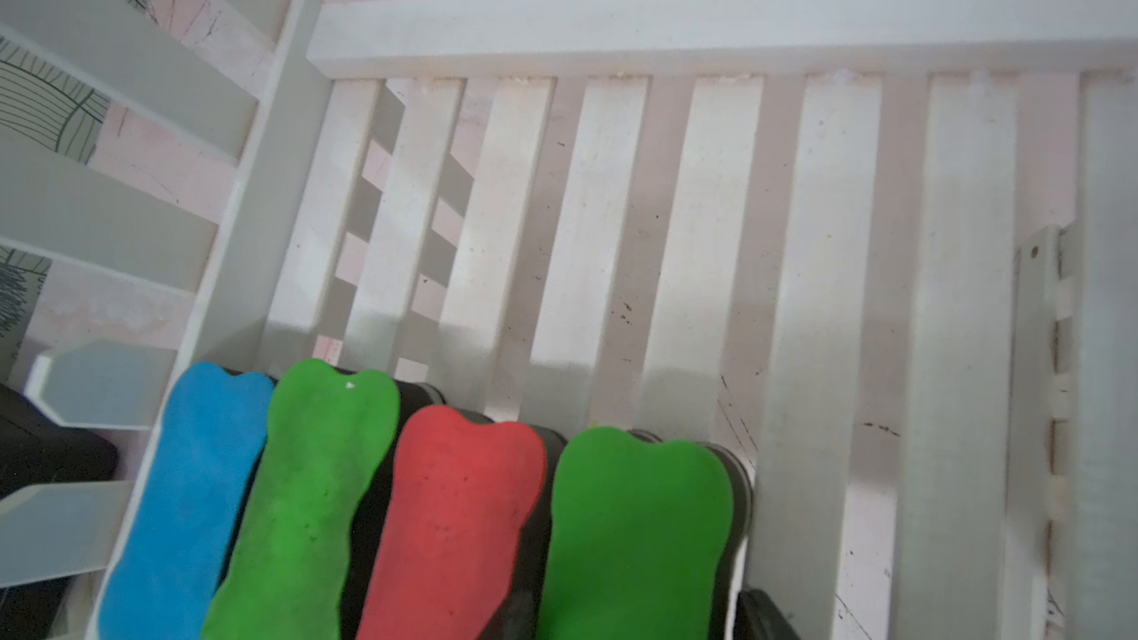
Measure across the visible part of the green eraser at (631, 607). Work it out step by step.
Actual size ≈ 3.6 cm
Endpoints: (542, 597), (727, 618)
Size in pixels = √((727 − 542)² + (618 − 597)²) = 186 px
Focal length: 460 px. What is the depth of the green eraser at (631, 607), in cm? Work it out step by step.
Distance from the camera = focal length × actual size / size in pixels = 460 × 3.6 / 186 = 8.9 cm
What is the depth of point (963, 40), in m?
0.11
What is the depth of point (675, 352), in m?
0.12
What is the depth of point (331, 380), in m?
0.11
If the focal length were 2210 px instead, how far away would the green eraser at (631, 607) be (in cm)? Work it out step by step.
Distance from the camera = focal length × actual size / size in pixels = 2210 × 3.6 / 186 = 42.8 cm
